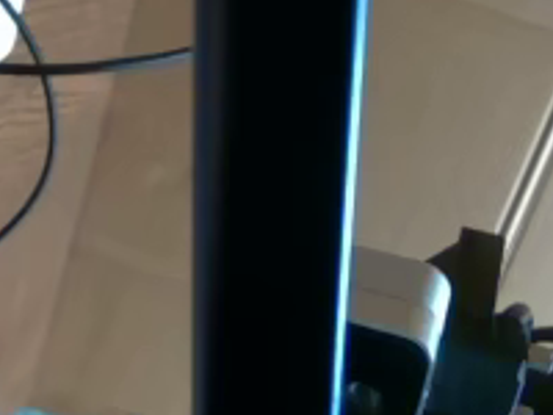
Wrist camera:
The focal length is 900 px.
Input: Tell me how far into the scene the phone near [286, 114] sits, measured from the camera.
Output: I'd say 5.4 cm.
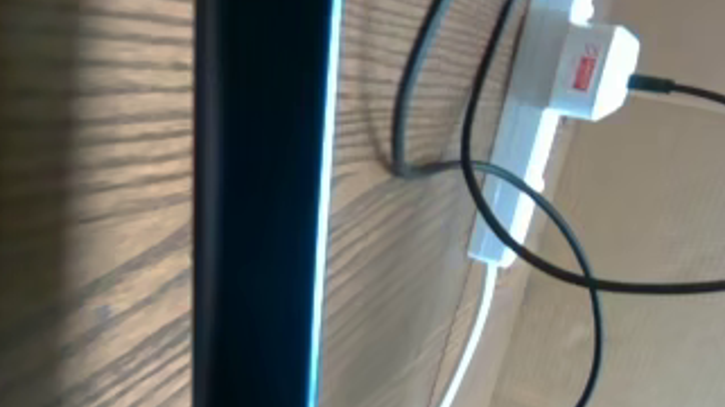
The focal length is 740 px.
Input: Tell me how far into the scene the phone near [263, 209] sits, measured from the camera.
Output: I'd say 5.5 cm.
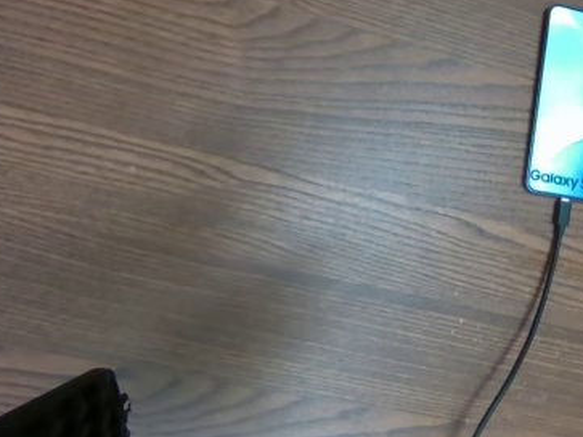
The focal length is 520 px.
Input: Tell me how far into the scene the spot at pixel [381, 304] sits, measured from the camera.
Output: I'd say 39.9 cm.
